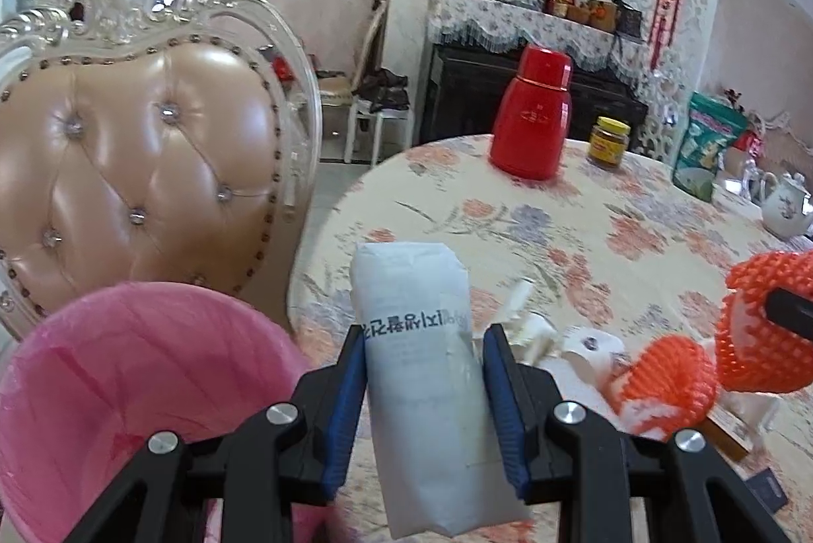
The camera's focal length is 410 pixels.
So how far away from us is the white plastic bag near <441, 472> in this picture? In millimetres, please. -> around 90 millimetres
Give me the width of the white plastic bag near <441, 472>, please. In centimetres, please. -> around 3.2 centimetres
